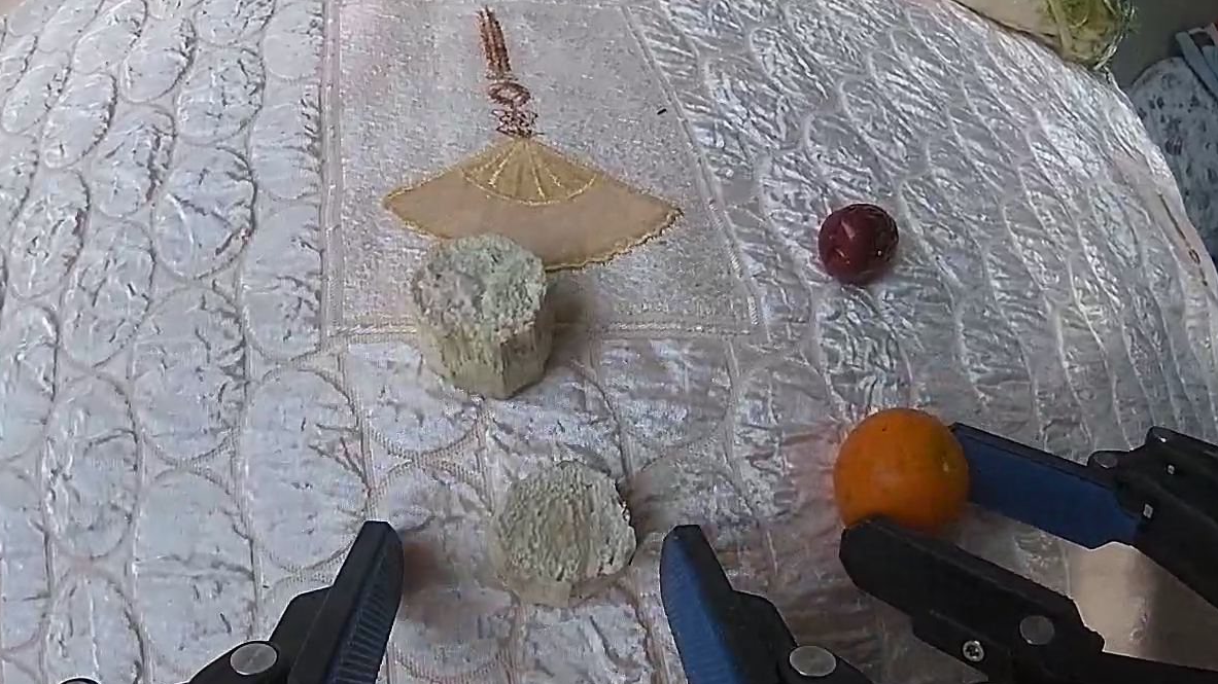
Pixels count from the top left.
**Question:** How wide is the larger beige chunk from the gripper's point of view? No need to be exact. Reply in plain English.
**Answer:** Probably around 3 cm.

